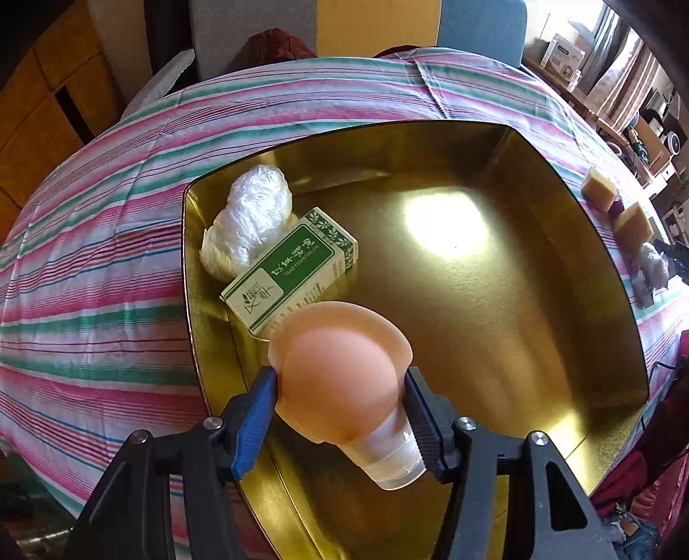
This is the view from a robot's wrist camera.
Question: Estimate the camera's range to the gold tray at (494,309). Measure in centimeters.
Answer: 16.3 cm from the camera.

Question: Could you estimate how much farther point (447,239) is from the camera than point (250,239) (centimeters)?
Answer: Just about 4.5 cm.

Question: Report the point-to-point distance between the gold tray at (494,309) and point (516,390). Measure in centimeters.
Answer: It comes to 6.0 cm.

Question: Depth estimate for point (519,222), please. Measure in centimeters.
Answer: Close to 18.9 cm.

